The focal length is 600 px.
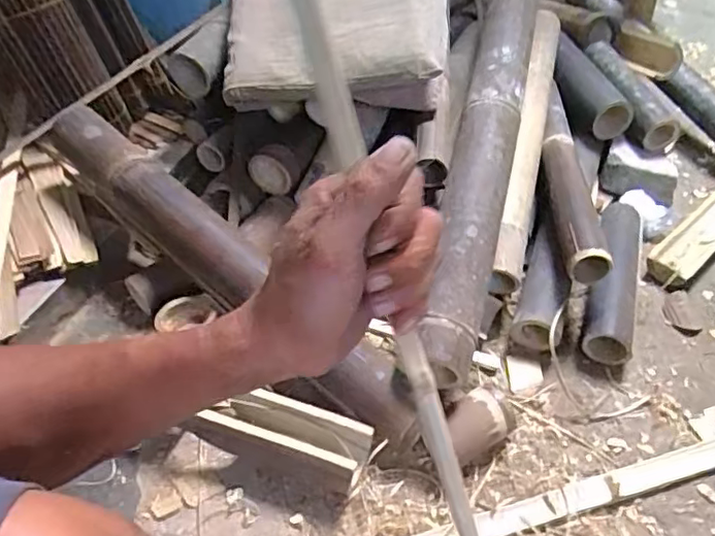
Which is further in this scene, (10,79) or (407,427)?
(10,79)

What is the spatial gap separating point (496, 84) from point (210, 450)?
0.612 metres

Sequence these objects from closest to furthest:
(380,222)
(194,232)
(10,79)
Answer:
1. (380,222)
2. (194,232)
3. (10,79)

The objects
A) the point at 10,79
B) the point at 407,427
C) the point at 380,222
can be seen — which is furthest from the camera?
the point at 10,79

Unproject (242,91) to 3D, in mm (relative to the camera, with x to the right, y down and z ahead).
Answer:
(-153, -237, 814)

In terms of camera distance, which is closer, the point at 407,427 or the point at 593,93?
the point at 407,427

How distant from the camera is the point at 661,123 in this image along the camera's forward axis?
3.046 ft

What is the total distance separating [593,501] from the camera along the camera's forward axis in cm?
63.9

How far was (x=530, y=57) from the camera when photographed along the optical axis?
36.22 inches

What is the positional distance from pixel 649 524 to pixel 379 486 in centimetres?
30.0

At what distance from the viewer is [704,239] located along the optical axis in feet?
2.901

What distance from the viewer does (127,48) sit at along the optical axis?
103.8 cm

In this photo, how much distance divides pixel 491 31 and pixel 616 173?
31.3 centimetres

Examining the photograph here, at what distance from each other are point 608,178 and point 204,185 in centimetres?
65.7

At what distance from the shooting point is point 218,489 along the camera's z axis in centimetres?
67.9

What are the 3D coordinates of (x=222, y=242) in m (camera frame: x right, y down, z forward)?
(-0.167, -0.031, 0.755)

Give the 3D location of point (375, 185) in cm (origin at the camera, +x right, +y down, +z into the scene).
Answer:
(0.8, -3.8, 27.6)

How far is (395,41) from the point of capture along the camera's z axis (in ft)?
2.599

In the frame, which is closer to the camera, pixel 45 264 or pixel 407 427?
pixel 407 427

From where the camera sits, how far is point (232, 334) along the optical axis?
306mm

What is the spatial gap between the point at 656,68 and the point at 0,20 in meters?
1.052

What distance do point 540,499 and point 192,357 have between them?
0.489 meters

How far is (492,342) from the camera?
2.609 ft
